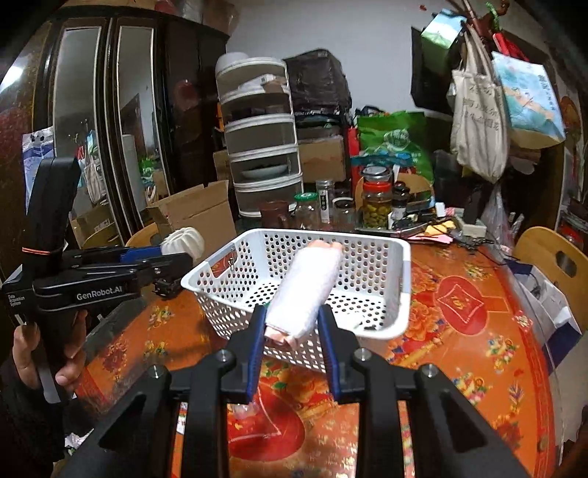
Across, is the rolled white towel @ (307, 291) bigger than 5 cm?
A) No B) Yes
A
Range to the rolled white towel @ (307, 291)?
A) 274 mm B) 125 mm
B
